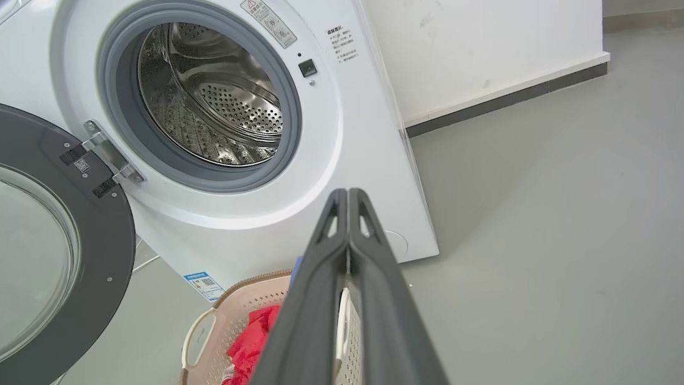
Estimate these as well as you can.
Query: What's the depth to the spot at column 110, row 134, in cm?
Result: 55
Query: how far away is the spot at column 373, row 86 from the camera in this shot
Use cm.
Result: 45
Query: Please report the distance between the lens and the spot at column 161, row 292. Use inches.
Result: 40
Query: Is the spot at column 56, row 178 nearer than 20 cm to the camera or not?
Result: Nope
